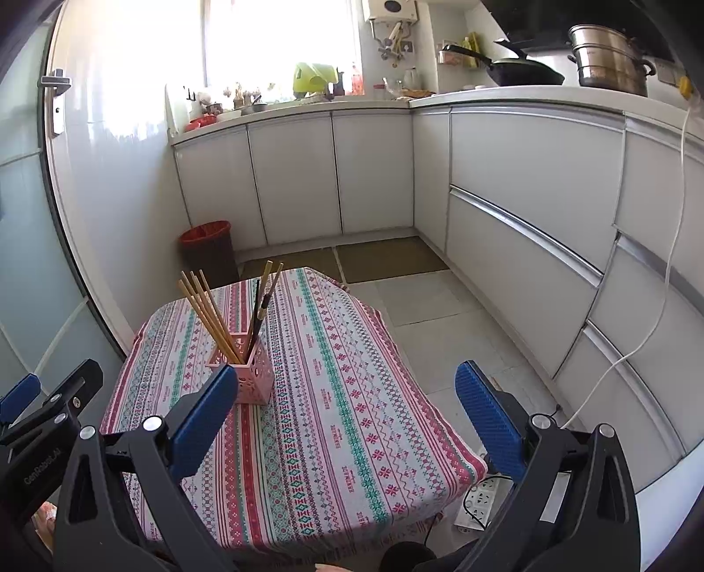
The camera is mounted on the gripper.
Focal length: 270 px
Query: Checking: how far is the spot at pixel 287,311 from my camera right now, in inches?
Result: 24.1 inches, roughly.
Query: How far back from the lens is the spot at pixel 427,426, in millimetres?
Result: About 348 millimetres.
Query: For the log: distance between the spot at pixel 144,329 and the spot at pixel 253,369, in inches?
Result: 18.1 inches or so.
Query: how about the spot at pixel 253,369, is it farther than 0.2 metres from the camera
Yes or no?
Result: yes
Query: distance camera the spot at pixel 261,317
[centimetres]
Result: It's about 36.9 centimetres away.
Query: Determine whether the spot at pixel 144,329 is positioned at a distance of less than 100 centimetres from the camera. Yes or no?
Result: yes
